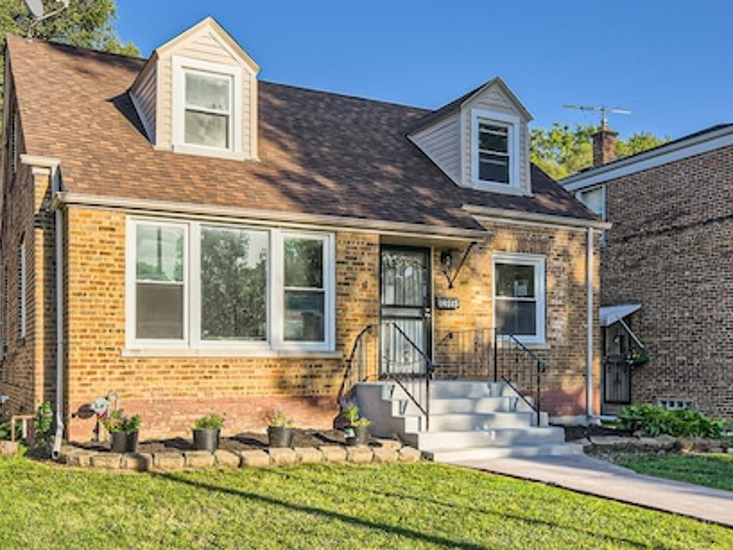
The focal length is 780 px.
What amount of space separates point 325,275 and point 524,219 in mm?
4190

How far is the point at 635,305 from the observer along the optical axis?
1861cm

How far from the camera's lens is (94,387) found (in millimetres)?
9594

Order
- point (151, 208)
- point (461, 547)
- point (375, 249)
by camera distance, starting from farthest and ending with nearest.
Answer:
point (375, 249)
point (151, 208)
point (461, 547)

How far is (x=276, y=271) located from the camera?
35.7ft

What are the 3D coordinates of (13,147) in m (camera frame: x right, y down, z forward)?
(-6.33, -2.28, 13.68)

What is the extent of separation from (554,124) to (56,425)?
4146 centimetres

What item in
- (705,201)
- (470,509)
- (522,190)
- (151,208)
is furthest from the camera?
(705,201)

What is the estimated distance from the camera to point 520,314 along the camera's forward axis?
1371 cm

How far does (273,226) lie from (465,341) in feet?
13.1

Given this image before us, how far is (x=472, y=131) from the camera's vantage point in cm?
1410

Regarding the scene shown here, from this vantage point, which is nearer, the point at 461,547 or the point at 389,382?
the point at 461,547

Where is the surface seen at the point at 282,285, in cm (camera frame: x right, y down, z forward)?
(-119, 15, 1094)

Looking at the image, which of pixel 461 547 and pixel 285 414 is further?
pixel 285 414

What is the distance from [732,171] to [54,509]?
1494 cm

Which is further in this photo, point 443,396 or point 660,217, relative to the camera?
point 660,217

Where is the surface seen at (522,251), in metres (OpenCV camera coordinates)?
(2.69, -0.41, 13.71)

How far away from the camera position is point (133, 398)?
9.82m

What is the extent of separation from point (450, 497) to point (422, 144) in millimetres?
8958

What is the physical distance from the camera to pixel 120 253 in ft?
32.4

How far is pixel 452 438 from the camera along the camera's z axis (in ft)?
33.7

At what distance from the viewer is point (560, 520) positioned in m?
6.44

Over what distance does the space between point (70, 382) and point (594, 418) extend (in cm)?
891
